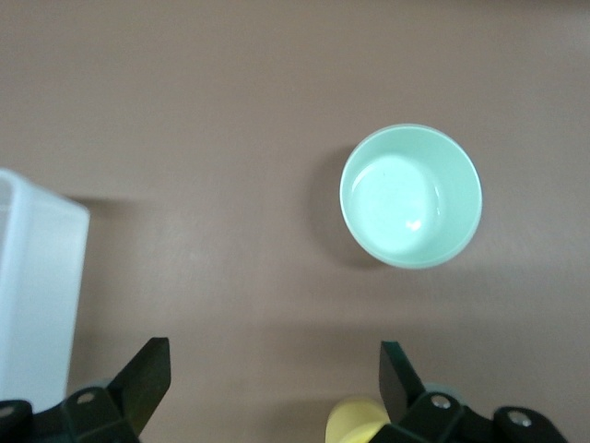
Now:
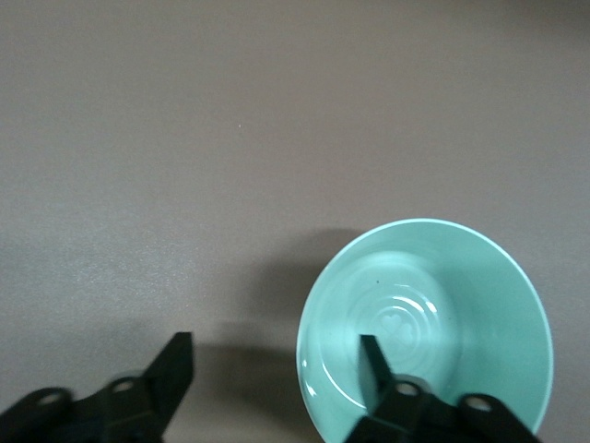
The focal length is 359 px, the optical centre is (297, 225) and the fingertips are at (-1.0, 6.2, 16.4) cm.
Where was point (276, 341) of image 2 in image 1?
[326, 211]
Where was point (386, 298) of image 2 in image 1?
[390, 182]
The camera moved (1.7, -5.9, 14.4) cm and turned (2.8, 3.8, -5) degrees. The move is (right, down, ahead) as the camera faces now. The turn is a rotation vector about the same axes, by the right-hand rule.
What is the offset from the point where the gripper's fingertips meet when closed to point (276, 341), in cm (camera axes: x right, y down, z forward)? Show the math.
In image 1: (326, 211)
Lens distortion: small
With the camera's turn undone = (326, 211) rotated by (-2.8, -3.8, 5) degrees = (302, 230)
Shift in y = 230 - 341 = -111 px
Pixels from centre = 230 - 225 = 5 px
Depth = (focal length · move down - pixels from centre · move ahead) / shift = (359 · (-5.9) - 5 · 14.4) / (-111) = (-2118.1 - 72) / (-111) = -2190.1 / (-111) = 19.7 cm
Right of the camera = (x - centre x) · depth / focal length = (276 - 297) · 19.7 / 359 = -1.2 cm
Down from the camera = (y - centre y) · depth / focal length = (341 - 225) · 19.7 / 359 = 6.4 cm
Offset = (right, down, depth) - fingertips = (-1.2, 6.4, 19.7) - (-1.0, 6.2, 16.4) = (-0.2, 0.2, 3.3) cm
If I closed now, would that point be between the fingertips? no
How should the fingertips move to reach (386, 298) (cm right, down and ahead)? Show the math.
In image 1: (390, 182)
Lens distortion: small
With the camera's turn undone = (390, 182) rotated by (-2.8, -3.8, 5) degrees = (367, 207)
Shift in y = 207 - 298 = -91 px
Pixels from centre = 207 - 225 = -18 px
Depth = (focal length · move down - pixels from centre · move ahead) / shift = (359 · (-5.9) - (-18) · 14.4) / (-91) = (-2118.1 - (-259.2)) / (-91) = -1858.9 / (-91) = 20.4 cm
Right of the camera = (x - centre x) · depth / focal length = (386 - 297) · 20.4 / 359 = 5.1 cm
Down from the camera = (y - centre y) · depth / focal length = (298 - 225) · 20.4 / 359 = 4.1 cm
Offset = (right, down, depth) - fingertips = (5.1, 4.1, 20.4) - (-1.0, 6.2, 16.4) = (6.1, -2.1, 4.0) cm
If I closed now, would that point be between the fingertips? no
